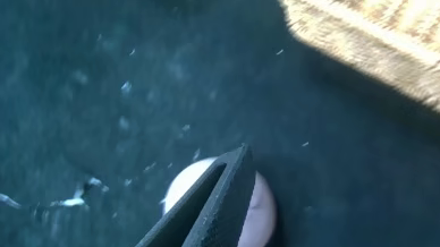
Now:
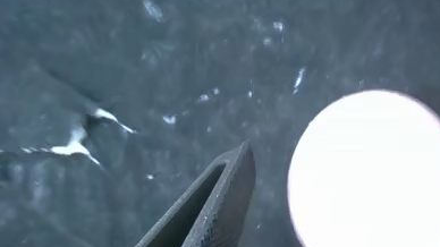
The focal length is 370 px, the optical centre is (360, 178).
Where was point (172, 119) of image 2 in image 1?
[130, 181]
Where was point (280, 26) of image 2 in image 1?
[187, 127]
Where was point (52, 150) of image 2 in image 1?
[65, 202]
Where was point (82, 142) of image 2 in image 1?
[81, 196]
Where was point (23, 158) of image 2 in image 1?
[49, 208]
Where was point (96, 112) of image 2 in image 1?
[91, 180]
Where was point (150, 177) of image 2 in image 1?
[115, 215]
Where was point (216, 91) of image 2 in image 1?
[153, 164]
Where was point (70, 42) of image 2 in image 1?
[81, 144]
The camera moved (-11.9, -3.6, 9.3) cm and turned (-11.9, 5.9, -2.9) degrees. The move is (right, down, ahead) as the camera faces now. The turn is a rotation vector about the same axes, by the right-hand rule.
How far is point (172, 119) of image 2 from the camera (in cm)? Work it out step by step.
Match in image 1: (130, 181)
Lens distortion: small
With the camera's turn undone = (130, 181) rotated by (11.9, -5.9, 2.9) degrees = (69, 86)
Parallax in x = 69 - 172 = -103 px
Pixels from centre = 69 - 360 = -291 px
Depth = (focal length × move right - pixels from centre × move ahead) / parallax = (370 × (-11.9) - (-291) × 9.3) / (-103) = (-4403 - (-2706.3)) / (-103) = -1696.7 / (-103) = 16.5 cm
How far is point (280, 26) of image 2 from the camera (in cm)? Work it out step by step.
Match in image 1: (187, 127)
Lens distortion: small
With the camera's turn undone = (187, 127) rotated by (11.9, -5.9, 2.9) degrees = (131, 29)
Parallax in x = 131 - 280 = -149 px
Pixels from centre = 131 - 360 = -229 px
Depth = (focal length × move right - pixels from centre × move ahead) / parallax = (370 × (-11.9) - (-229) × 9.3) / (-149) = (-4403 - (-2129.7)) / (-149) = -2273.3 / (-149) = 15.3 cm
